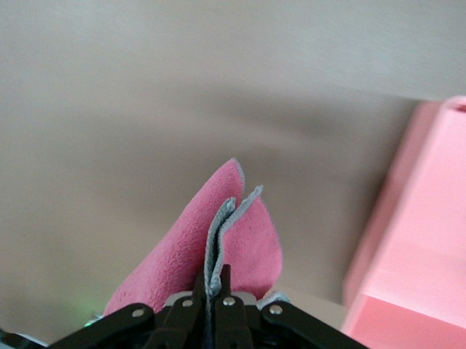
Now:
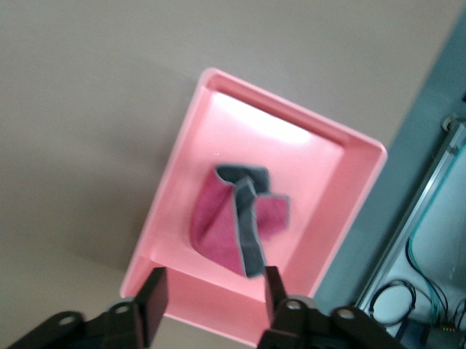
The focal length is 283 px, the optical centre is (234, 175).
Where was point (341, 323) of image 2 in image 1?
on the gripper
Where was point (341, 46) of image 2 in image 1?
out of view
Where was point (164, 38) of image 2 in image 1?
[347, 54]
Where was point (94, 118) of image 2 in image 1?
[276, 154]
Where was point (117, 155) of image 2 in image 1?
[303, 187]
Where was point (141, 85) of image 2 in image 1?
[324, 112]
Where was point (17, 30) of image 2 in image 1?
[198, 83]
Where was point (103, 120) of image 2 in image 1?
[285, 154]
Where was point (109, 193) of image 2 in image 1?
[297, 224]
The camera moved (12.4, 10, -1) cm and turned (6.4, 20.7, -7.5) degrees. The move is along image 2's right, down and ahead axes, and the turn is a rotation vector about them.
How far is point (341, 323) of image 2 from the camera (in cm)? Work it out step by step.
Match in image 1: it moves with the camera, so can't triangulate
Depth by eye ~ 10.0 cm
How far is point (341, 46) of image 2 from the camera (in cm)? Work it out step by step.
Match in image 1: out of view, so can't triangulate
Depth by eye ~ 41.7 cm
